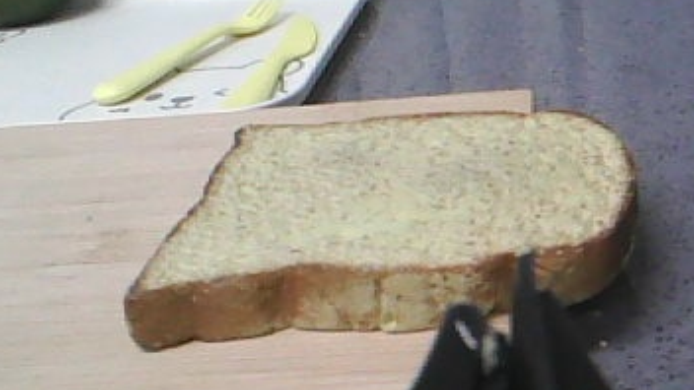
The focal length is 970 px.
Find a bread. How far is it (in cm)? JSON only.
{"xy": [393, 211], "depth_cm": 29.4}
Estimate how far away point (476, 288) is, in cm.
26.0
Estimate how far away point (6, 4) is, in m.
0.640
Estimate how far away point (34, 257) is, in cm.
32.5
